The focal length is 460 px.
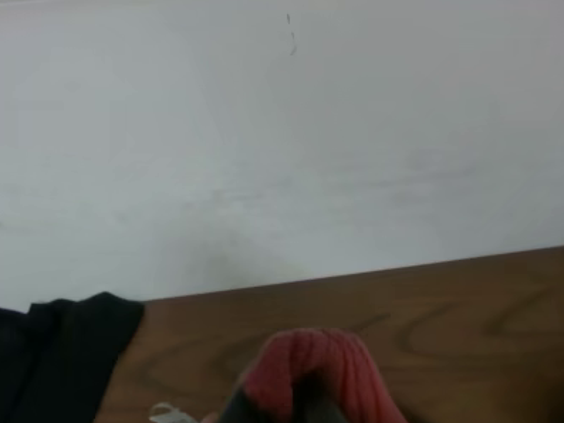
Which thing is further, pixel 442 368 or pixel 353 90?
pixel 442 368

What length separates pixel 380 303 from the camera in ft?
1.809

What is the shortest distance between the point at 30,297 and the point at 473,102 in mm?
535

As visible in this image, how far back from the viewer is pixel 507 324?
519mm

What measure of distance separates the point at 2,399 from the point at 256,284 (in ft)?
0.970

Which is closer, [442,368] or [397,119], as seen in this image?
[397,119]

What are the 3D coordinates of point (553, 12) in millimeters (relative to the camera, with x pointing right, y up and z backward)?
(233, 172, -397)

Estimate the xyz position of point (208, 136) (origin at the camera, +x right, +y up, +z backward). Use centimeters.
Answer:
(-7.0, 7.0, -43.5)

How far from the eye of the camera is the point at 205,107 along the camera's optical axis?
16.37 inches

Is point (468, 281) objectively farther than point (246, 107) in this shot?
Yes

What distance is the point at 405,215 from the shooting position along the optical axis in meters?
0.533

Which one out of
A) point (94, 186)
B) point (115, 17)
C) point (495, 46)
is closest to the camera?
point (115, 17)

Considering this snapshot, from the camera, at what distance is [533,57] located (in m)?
0.423

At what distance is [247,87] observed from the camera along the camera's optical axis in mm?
408

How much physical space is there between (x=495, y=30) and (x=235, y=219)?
307mm

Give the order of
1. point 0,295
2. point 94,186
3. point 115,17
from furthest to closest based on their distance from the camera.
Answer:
point 0,295 → point 94,186 → point 115,17

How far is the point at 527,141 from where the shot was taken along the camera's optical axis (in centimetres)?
48.5

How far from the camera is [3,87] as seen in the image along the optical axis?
381mm

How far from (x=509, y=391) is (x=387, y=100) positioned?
1.035 feet

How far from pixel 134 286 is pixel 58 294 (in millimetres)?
90

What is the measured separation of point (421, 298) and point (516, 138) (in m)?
0.209

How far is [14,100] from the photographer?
38.9cm

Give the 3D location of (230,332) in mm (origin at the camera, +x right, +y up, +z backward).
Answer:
(-59, -139, -527)
